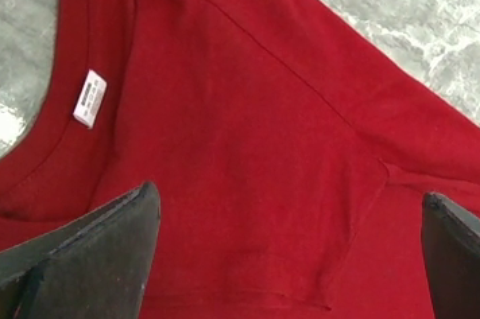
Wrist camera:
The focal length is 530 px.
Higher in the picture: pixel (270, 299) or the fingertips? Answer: The fingertips.
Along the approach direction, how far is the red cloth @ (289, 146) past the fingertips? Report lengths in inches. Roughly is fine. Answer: About 6 inches.
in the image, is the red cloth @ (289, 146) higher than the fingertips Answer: Yes.
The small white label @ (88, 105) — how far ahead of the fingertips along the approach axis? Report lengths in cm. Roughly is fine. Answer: About 11 centimetres.
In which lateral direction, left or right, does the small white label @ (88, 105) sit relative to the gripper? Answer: Left.
